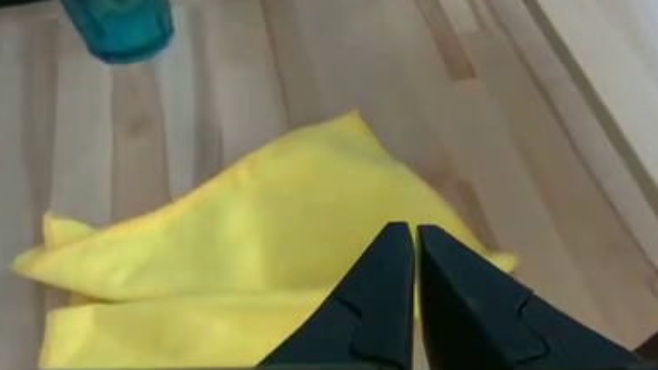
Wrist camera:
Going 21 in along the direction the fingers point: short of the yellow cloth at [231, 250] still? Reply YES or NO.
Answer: NO.
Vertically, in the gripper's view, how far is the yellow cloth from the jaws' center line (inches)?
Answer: 5.5 down
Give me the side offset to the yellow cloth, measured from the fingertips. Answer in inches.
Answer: 4.2 left
